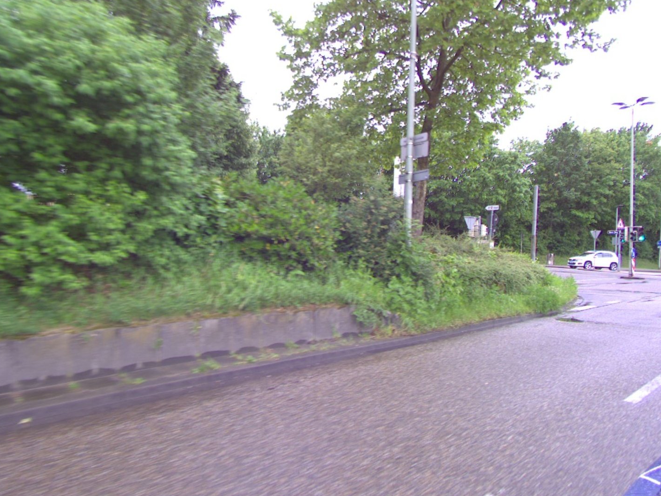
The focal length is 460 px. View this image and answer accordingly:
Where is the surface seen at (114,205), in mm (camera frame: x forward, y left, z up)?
(5065, 2483, 472)

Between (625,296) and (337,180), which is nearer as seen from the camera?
(337,180)

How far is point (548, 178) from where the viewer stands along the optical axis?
5401 cm

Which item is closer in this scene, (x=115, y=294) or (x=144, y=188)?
(x=115, y=294)

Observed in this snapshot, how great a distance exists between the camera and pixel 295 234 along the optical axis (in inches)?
297

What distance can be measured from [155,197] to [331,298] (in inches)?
125

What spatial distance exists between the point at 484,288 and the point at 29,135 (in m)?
9.80

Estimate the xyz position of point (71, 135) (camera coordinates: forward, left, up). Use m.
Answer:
(4.79, 2.84, 1.19)

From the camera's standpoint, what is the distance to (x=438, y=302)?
9.74m

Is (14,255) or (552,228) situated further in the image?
(552,228)

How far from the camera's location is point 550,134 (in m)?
57.2

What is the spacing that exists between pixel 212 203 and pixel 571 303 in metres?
11.2

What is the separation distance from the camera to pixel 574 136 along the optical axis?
175 ft

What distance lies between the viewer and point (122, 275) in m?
5.99

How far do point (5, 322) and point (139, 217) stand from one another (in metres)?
2.08

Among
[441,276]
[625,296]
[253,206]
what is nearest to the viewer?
[253,206]

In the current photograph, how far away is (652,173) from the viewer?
58.8 m

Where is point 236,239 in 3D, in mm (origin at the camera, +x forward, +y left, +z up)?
(7556, 1576, 134)

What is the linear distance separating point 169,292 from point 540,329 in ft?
23.9

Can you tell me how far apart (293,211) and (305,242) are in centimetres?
88

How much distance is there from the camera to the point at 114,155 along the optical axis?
5.08 metres

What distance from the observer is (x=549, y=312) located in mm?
12255

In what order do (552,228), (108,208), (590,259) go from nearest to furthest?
(108,208)
(590,259)
(552,228)
